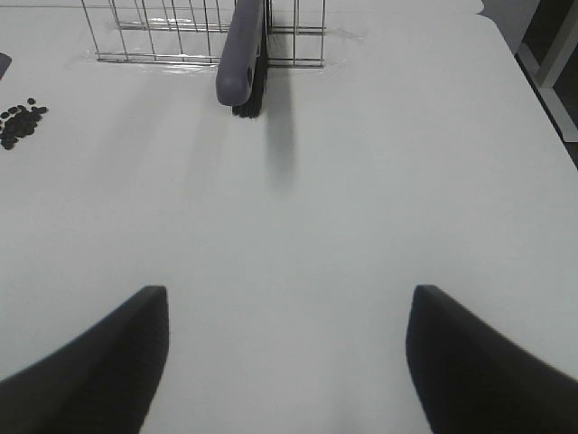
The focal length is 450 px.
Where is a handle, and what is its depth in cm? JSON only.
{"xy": [241, 49], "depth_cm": 38.7}
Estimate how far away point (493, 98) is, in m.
0.557
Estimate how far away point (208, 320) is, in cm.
36.9
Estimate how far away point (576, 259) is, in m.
0.409
